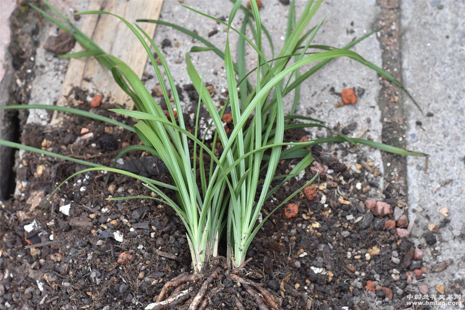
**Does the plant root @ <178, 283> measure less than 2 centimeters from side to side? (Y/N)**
Y

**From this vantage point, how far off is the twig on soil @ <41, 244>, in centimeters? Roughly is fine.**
65 centimeters from the camera.

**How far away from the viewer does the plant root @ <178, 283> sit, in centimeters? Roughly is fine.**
Close to 58 centimeters.

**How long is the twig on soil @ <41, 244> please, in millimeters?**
Around 36 millimeters long.

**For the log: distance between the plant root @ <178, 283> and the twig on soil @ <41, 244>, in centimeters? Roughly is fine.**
17 centimeters or so.

